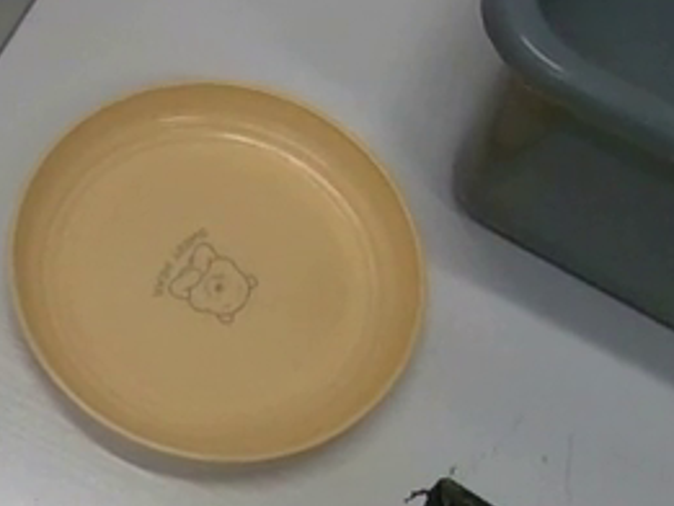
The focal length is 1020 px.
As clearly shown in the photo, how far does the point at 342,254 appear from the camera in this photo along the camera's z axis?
1.686ft

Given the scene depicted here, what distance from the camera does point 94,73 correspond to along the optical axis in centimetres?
53.1

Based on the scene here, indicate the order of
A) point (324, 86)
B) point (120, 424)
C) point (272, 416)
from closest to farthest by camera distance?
point (120, 424) → point (272, 416) → point (324, 86)

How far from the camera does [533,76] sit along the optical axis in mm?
408

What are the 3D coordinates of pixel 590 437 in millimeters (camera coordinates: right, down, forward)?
(121, 90, 510)

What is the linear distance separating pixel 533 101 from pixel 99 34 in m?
0.24

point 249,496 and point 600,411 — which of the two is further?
point 600,411

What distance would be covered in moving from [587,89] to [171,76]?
0.748ft

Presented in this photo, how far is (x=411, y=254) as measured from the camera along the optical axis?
0.51 meters

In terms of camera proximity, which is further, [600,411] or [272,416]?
[600,411]

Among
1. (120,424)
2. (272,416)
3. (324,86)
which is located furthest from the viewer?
(324,86)

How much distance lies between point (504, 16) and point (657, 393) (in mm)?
219

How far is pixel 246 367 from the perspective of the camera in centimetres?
47.6

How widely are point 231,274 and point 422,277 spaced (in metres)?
0.09

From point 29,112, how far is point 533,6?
248 mm

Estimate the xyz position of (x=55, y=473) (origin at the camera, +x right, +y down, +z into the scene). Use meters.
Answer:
(-0.125, 0.098, 0.433)

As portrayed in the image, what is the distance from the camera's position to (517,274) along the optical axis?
54.0 centimetres

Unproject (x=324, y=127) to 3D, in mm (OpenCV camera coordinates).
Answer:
(-8, -62, 527)

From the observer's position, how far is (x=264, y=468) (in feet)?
1.51

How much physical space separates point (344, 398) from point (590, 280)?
14.2cm

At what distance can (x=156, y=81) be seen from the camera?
1.765 feet

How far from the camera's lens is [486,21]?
42.1cm
